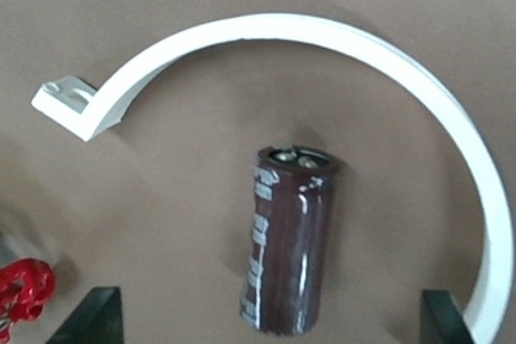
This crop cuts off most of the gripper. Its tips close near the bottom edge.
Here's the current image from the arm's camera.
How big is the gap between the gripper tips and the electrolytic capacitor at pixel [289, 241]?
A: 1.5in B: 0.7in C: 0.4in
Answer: A
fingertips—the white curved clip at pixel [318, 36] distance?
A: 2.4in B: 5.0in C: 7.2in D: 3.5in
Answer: D
